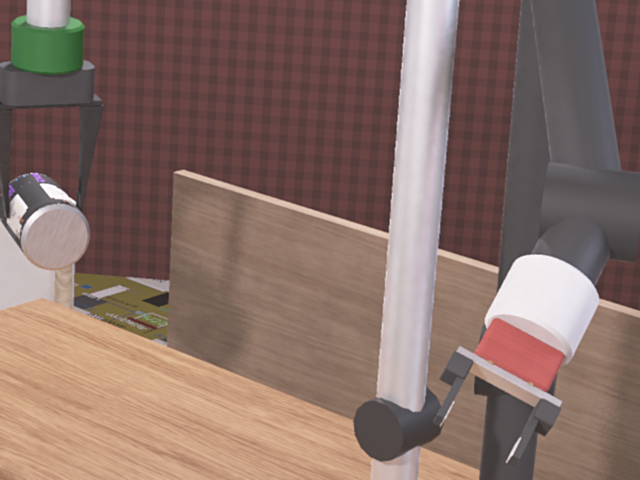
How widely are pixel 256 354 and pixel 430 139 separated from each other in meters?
1.054

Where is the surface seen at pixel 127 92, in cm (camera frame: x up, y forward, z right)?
(38.7, 468.1, -50.5)

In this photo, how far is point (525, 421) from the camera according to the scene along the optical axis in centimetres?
175.3

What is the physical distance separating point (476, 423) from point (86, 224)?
2.211ft

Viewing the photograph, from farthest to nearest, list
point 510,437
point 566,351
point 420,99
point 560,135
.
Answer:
1. point 510,437
2. point 420,99
3. point 560,135
4. point 566,351

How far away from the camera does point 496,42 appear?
4572 millimetres

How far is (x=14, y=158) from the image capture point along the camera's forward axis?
15.610 ft

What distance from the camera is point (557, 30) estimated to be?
148.4cm

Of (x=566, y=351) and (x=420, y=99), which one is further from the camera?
(x=420, y=99)

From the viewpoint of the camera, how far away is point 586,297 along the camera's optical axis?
4.414 feet

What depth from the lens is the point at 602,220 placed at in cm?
137.4

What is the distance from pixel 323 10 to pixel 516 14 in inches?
19.39

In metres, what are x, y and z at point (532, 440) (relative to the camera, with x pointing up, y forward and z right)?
(-0.198, 1.767, 0.210)

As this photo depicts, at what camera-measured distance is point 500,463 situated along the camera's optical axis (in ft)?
5.799

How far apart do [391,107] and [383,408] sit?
3.076 m

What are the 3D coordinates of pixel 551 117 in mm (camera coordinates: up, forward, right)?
(99, 1449, 188)

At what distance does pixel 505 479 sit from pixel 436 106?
1.423 feet

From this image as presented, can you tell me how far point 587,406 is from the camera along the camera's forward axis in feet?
7.189

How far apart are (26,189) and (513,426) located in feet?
1.889

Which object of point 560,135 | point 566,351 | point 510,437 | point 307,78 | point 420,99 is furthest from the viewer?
point 307,78

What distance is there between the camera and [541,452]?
7.385 feet

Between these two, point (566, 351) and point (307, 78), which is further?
point (307, 78)
